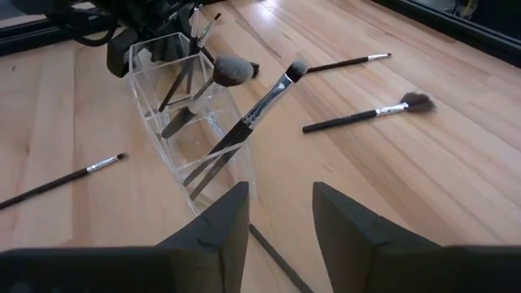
The approach depth from the fingertips to the thin brush shaft at (x=366, y=115) is about 18 centimeters.
The left-right offset of the thin makeup brush at (x=417, y=102) with respect to the end effector is 17 centimeters to the right.
Measured along the approach axis, the fingertips are short of the thin makeup brush at (x=417, y=102) by 20 centimeters.
To line the gripper up with the silver ferrule at (x=266, y=102) in its own frame, it must move 3 centimeters up.
The lateral move that lines the hand up with the thin brush shaft at (x=366, y=115) is 11 centimeters to the right.
Along where the gripper points, the separation between its tips and the silver ferrule at (x=266, y=102) is 4 centimeters.
